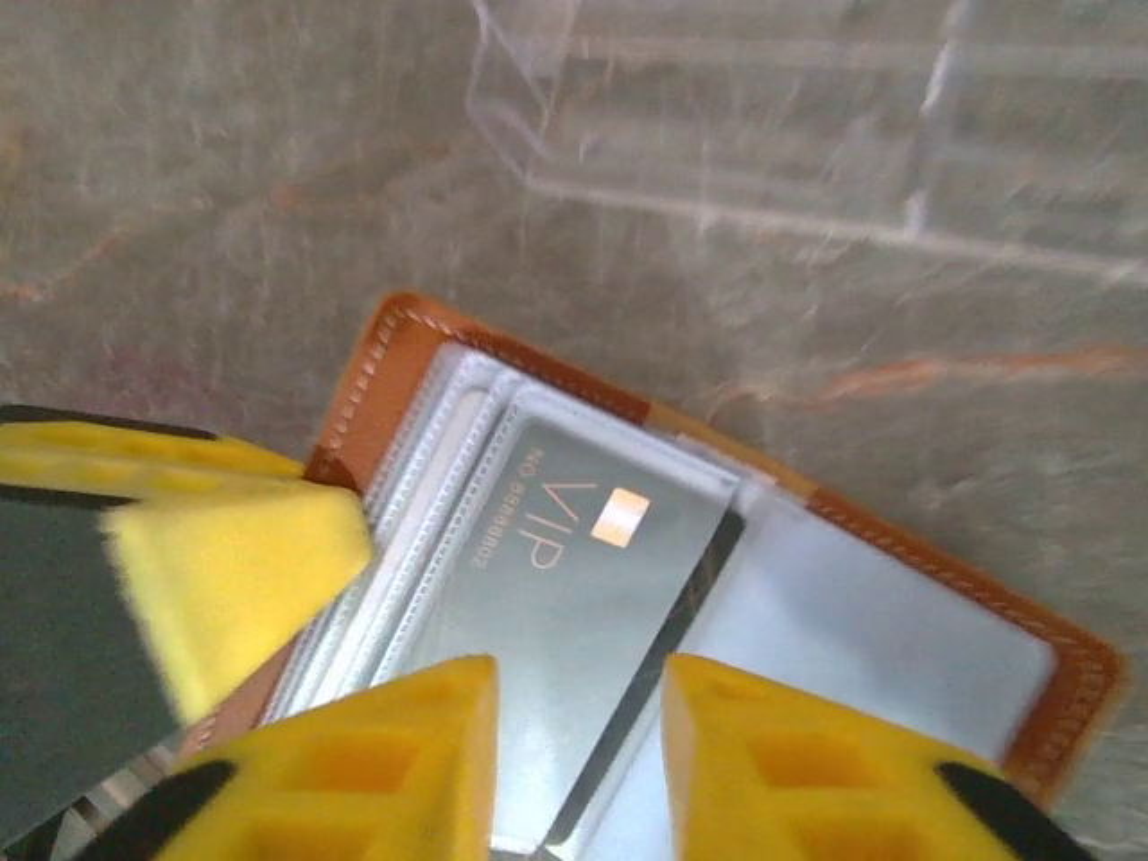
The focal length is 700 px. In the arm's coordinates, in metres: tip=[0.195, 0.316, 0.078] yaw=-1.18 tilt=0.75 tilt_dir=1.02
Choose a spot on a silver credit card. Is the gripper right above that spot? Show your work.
Silver credit card: at (556, 574)
Where the gripper would land: (709, 631)
Error right in the image: about -0.022 m
Error up in the image: about 0.011 m
Image right, in the arm's axes = (cos(yaw), sin(yaw)) = (cos(-1.18), sin(-1.18)) = (0.381, -0.925)
Image up, in the arm's axes = (-sin(yaw), cos(yaw)) = (0.925, 0.381)
Move = error right * image right + error up * image up = -0.022 * (0.381, -0.925) + 0.011 * (0.925, 0.381) = (0.002, 0.025) m
New position = tip + move = (0.195, 0.316) + (0.002, 0.025) = (0.197, 0.341) m
Length of the move = sqrt(0.002^2 + 0.025^2) = 0.025 m
Lined up (within 0.02 m)? 0.025 >= 0.02, so no
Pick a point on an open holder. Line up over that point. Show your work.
Open holder: at (1059, 675)
Where the gripper would land: (709, 631)
Error right in the image: about 0.060 m
Error up in the image: about -0.005 m
Image right, in the arm's axes = (cos(yaw), sin(yaw)) = (cos(-1.18), sin(-1.18)) = (0.381, -0.925)
Image up, in the arm's axes = (-sin(yaw), cos(yaw)) = (0.925, 0.381)
Move = error right * image right + error up * image up = 0.060 * (0.381, -0.925) + (-0.005) * (0.925, 0.381) = (0.018, -0.057) m
New position = tip + move = (0.195, 0.316) + (0.018, -0.057) = (0.213, 0.259) m
Length of the move = sqrt(0.018^2 + (-0.057)^2) = 0.060 m
Already lined up (within 0.02 m)? 0.060 >= 0.02, so no
